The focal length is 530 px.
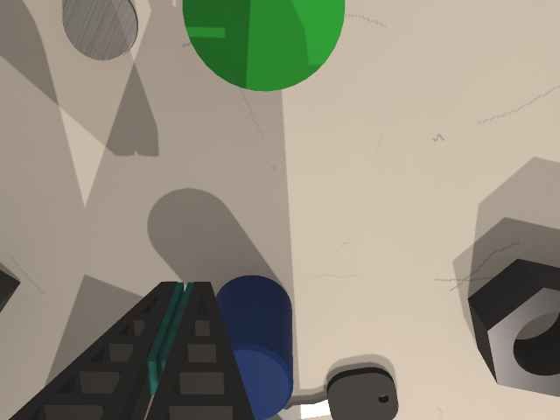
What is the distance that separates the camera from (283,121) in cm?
16.7

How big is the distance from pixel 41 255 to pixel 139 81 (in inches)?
2.83

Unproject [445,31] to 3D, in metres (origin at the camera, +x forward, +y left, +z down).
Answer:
(0.157, -0.049, -0.053)

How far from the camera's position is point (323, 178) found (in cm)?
17.4

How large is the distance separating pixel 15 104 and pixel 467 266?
0.159m

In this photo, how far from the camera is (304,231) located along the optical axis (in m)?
0.181

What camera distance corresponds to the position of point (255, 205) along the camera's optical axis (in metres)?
0.177

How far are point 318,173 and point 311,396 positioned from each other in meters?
0.091

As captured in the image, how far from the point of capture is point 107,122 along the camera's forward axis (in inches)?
6.60

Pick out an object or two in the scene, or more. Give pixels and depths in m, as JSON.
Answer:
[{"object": "cylinder", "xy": [260, 339], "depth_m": 0.151}, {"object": "nut", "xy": [507, 317], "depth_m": 0.168}, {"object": "key", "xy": [350, 398], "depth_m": 0.202}, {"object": "coin", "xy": [101, 27], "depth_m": 0.155}]

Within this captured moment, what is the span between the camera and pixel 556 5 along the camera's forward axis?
0.504 ft

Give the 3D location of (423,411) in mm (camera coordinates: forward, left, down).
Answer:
(208, -56, 80)

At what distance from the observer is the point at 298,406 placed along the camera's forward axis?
20.4cm

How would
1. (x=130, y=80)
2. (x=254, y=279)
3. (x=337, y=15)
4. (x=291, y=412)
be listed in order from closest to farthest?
(x=337, y=15) < (x=130, y=80) < (x=254, y=279) < (x=291, y=412)

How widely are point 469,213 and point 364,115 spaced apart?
1.96 inches

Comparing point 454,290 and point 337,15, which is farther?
point 454,290

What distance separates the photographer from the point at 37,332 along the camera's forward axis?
197 mm

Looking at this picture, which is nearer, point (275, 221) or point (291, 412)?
point (275, 221)
